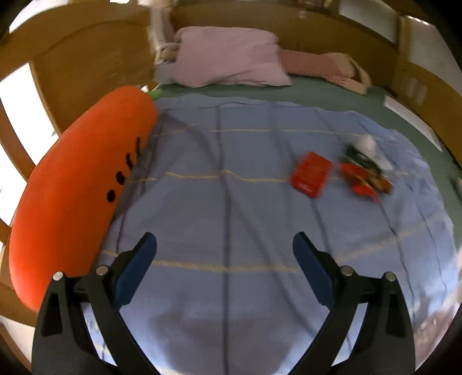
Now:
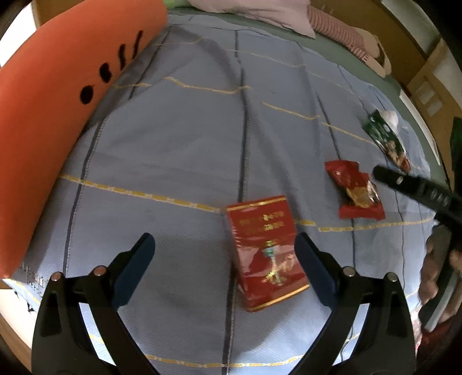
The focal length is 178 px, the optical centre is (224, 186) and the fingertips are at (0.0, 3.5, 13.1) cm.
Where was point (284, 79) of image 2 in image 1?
[259, 148]
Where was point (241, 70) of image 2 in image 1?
[220, 154]
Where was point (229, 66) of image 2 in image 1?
[211, 152]
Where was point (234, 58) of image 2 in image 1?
[215, 142]
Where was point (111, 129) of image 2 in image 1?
[132, 219]
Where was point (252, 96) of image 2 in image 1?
[230, 178]
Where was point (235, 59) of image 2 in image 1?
[215, 143]
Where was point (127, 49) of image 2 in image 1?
[131, 155]
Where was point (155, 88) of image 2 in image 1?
[159, 183]
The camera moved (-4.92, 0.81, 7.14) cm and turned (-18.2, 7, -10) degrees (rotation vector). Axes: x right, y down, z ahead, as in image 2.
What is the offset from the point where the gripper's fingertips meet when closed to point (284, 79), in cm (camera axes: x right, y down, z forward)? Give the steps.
In image 1: (259, 148)
Lens distortion: too large to triangulate
Depth ≈ 25.1 cm
Right of the camera ≈ 10.3 cm
Down from the camera ≈ -18.3 cm
Offset = (right, down, depth) - fingertips = (10.3, -18.3, 25.1) - (0.0, 3.5, 13.1) = (10.3, -21.8, 12.0) cm
Would the fingertips close on that exact spot? no
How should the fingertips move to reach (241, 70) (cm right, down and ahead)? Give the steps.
In image 1: (220, 154)
Lens distortion: too large to triangulate
Depth ≈ 21.9 cm
Right of the camera ≈ 2.5 cm
Down from the camera ≈ -17.0 cm
Offset = (right, down, depth) - fingertips = (2.5, -17.0, 21.9) - (0.0, 3.5, 13.1) = (2.5, -20.5, 8.8) cm
Would the fingertips close on that exact spot? no
